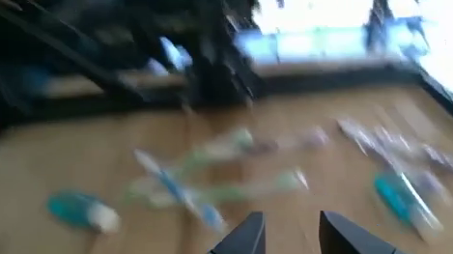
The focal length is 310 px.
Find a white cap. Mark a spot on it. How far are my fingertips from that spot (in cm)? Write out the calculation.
Where the fingertips would meet: at (296, 221), depth ≈ 10.9 cm
White cap: at (102, 215), depth ≈ 33.6 cm
Forward = object depth − fingertip depth = 33.6 − 10.9 = 22.7 cm
Right of the fingertips ≈ -18.8 cm
Down from the fingertips ≈ 3.3 cm
Distance = √(forward² + right² + down²) = √(22.7² + (-18.8)² + 3.3²) = 29.7 cm
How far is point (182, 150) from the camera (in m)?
0.457
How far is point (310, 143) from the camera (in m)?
0.449
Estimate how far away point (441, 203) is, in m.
0.346
